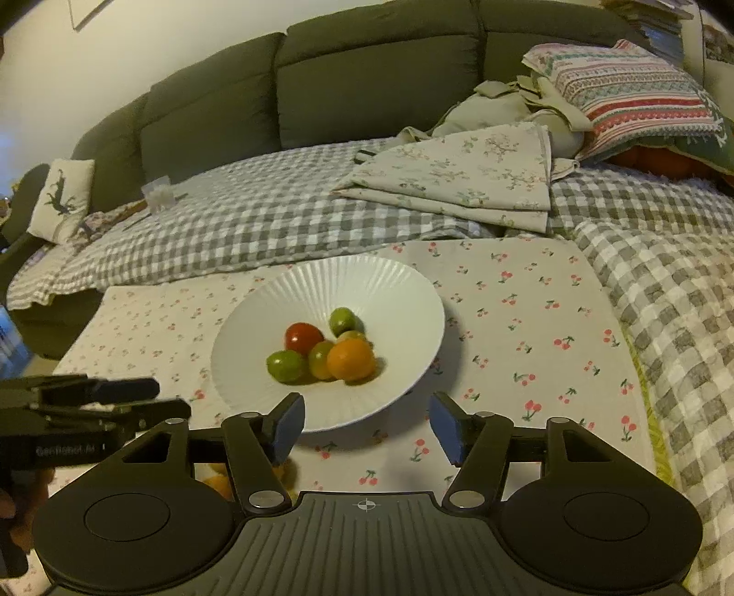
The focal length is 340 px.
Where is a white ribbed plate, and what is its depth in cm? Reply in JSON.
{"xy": [275, 321], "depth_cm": 34.4}
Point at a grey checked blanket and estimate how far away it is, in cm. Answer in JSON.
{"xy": [256, 225], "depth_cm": 48.0}
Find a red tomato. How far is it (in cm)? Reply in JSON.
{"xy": [302, 338], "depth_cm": 30.1}
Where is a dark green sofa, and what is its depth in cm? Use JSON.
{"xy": [367, 78], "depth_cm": 73.1}
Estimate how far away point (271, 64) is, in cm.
80.0
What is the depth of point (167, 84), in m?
0.887
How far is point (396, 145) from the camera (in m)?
0.658
